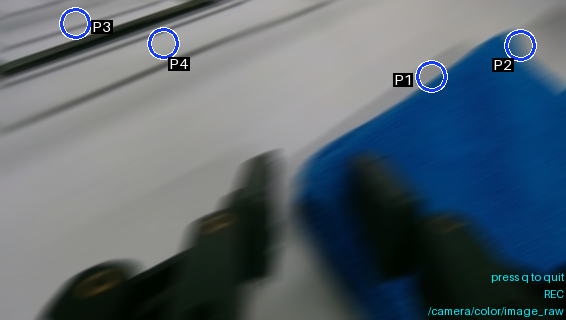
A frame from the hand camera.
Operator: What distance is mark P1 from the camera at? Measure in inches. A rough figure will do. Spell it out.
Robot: Six inches
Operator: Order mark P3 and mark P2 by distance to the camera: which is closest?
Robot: Mark P3
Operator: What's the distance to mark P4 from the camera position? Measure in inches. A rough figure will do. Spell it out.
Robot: Five inches
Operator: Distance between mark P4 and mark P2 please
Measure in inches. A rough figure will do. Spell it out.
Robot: Eight inches
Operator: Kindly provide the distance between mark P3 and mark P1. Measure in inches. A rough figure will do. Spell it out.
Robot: Seven inches
